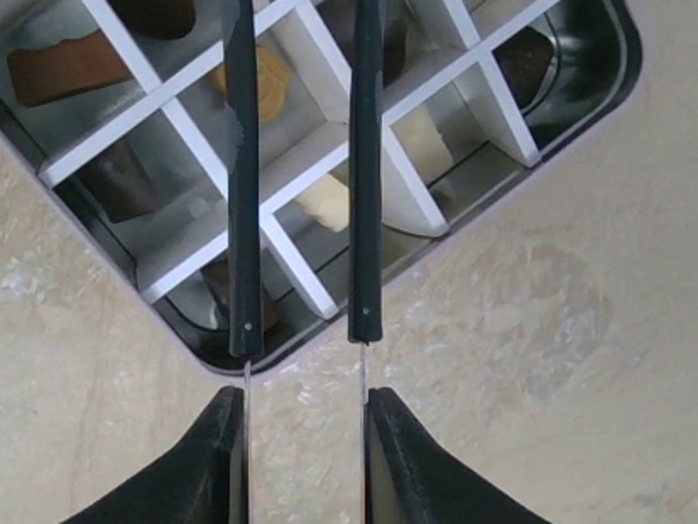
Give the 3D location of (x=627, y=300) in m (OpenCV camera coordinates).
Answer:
(0.129, 0.018, 0.347)

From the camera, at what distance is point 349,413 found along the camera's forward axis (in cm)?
31.7

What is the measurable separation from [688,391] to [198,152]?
0.924ft

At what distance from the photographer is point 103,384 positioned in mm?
281

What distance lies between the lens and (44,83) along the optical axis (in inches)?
9.03

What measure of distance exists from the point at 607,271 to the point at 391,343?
10.6cm

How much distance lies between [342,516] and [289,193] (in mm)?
170

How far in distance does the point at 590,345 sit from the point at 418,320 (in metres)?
0.091

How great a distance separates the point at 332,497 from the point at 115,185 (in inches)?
6.81

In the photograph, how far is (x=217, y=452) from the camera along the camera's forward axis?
0.335 ft

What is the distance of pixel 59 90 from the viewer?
0.230m

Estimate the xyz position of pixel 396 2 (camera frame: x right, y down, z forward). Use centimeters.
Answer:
(1.5, -8.6, 25.4)

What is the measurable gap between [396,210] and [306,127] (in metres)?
0.049

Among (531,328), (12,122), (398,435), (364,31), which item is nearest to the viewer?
(398,435)

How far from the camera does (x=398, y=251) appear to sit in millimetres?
260

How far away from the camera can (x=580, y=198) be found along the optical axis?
32.5 centimetres

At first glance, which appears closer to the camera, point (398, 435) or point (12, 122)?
point (398, 435)

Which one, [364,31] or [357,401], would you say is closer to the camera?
[364,31]

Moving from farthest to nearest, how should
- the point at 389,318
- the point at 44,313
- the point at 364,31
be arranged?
the point at 389,318
the point at 44,313
the point at 364,31

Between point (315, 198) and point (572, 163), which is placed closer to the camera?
point (315, 198)

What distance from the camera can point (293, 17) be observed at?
223mm

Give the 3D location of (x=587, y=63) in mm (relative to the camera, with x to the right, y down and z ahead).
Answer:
(85, -70, 273)

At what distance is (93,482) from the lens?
29.0 centimetres
